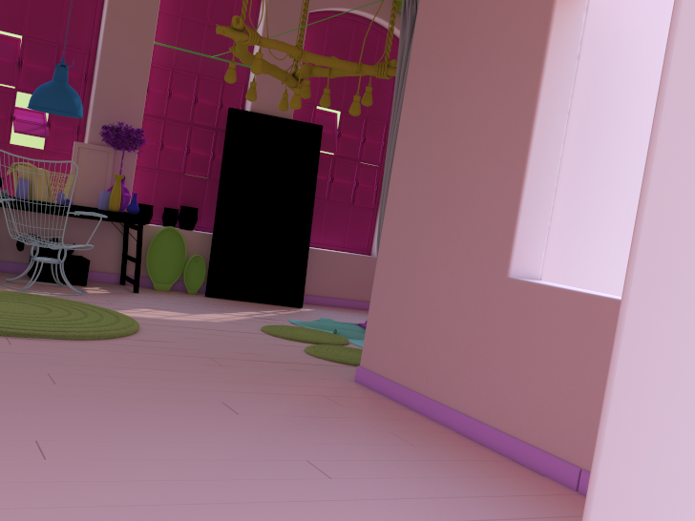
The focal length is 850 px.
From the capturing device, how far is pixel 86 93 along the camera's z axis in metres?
9.34

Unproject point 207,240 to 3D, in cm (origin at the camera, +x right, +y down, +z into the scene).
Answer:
(-164, -23, 997)

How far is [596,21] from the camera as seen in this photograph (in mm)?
4791

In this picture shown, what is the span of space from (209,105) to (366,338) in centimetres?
510

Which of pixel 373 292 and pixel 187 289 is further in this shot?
pixel 187 289

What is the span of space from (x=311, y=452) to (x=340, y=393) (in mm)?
1464

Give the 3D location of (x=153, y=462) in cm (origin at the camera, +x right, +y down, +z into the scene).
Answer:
(-78, 81, 342)

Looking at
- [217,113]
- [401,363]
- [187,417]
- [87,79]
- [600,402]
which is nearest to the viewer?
[600,402]

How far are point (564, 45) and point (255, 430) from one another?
8.64 feet

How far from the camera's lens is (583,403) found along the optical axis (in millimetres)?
4001

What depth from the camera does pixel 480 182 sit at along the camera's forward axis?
4.92m

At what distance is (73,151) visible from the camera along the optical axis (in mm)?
9119

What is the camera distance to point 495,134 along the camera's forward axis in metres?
4.85

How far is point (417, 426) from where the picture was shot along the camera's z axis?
4.80m

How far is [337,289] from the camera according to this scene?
10845 mm

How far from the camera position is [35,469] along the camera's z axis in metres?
3.12

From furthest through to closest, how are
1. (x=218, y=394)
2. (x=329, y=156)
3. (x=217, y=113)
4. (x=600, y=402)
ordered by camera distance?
(x=329, y=156)
(x=217, y=113)
(x=218, y=394)
(x=600, y=402)

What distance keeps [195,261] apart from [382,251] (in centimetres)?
442

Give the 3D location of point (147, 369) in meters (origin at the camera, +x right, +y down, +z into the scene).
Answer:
(-1.22, 0.67, 5.18)

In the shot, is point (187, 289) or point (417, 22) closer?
point (417, 22)

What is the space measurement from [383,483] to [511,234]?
1.67 meters

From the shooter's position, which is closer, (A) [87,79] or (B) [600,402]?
(B) [600,402]

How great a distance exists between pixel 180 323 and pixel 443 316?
9.91ft
